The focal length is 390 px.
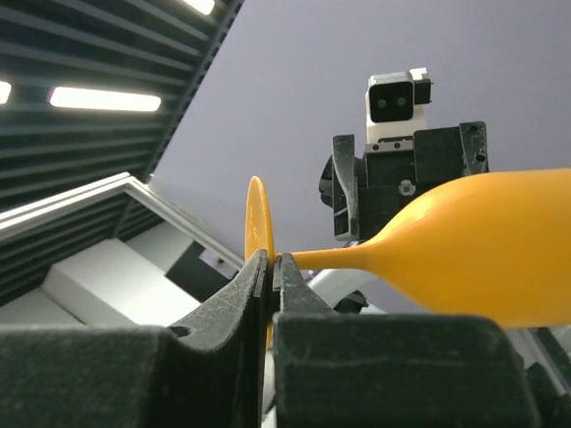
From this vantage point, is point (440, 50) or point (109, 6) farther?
point (109, 6)

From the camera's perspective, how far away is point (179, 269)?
3.823 feet

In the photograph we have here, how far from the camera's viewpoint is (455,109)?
76.6 centimetres

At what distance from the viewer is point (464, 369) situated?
32mm

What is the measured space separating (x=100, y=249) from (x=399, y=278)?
3739 millimetres

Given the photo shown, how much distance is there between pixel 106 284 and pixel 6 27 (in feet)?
6.997

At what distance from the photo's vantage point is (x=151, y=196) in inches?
36.83

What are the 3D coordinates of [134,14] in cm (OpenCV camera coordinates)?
(-93.7, -123.9, 237.5)

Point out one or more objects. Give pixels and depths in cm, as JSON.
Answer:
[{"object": "bowl", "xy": [504, 259], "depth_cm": 14.5}]

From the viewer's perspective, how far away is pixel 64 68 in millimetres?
2134

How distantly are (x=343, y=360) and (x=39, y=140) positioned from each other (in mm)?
2771

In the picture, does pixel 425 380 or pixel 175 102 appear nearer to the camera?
pixel 425 380

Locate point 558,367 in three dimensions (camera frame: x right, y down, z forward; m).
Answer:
(0.466, 0.262, 0.651)

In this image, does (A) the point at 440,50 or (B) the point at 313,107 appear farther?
(B) the point at 313,107

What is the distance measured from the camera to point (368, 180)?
1.235 feet

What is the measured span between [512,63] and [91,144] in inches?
109.49

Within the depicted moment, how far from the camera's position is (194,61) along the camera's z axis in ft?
11.291

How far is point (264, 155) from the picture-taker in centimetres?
89.0
